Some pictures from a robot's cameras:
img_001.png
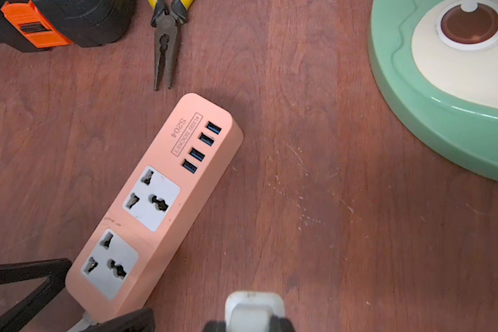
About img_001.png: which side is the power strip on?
Left
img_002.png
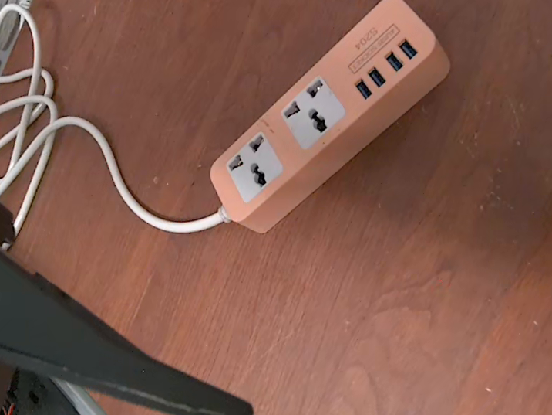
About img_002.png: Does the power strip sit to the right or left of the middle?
Right
